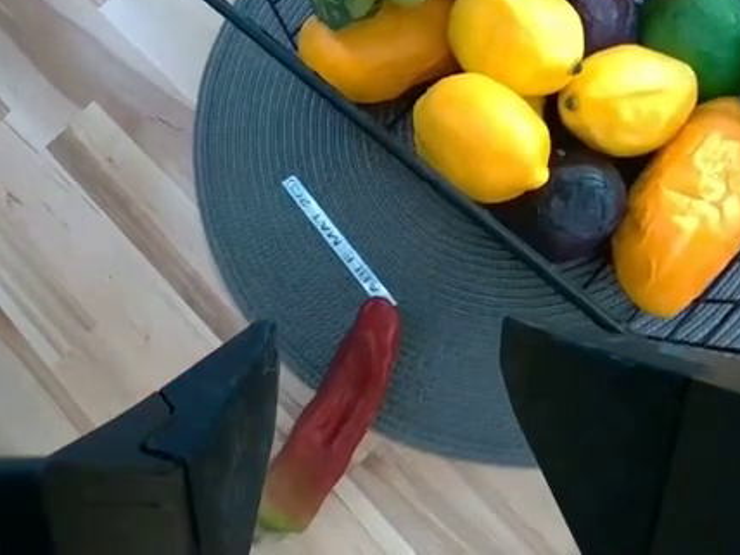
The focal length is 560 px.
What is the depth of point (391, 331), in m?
0.286
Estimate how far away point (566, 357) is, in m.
0.081
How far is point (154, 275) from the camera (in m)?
0.340
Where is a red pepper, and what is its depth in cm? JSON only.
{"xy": [308, 467], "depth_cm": 27.9}
